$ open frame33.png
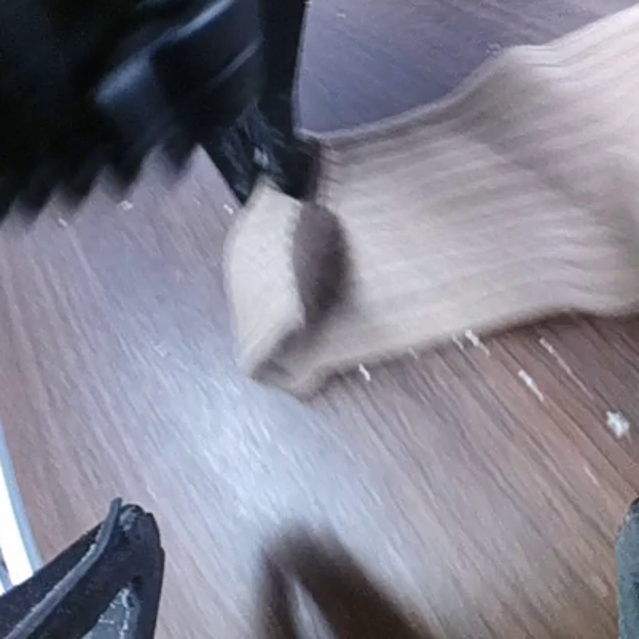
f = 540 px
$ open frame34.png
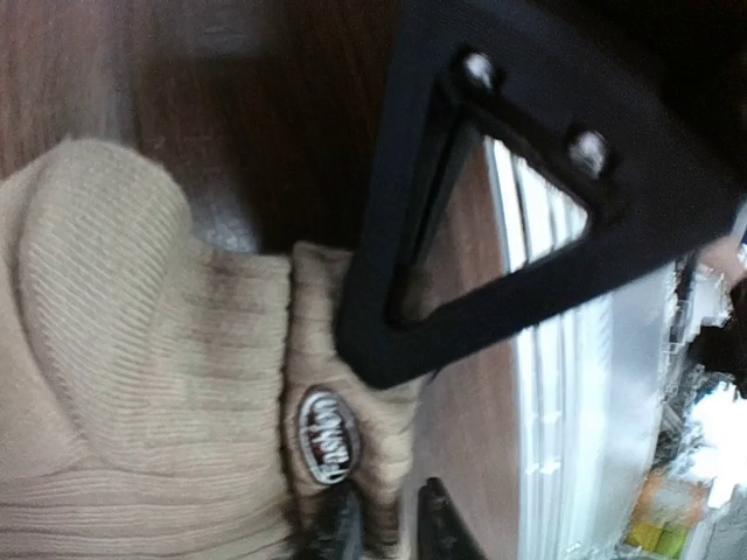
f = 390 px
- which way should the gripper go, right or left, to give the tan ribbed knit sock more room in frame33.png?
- Left
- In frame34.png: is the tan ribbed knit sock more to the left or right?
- Left
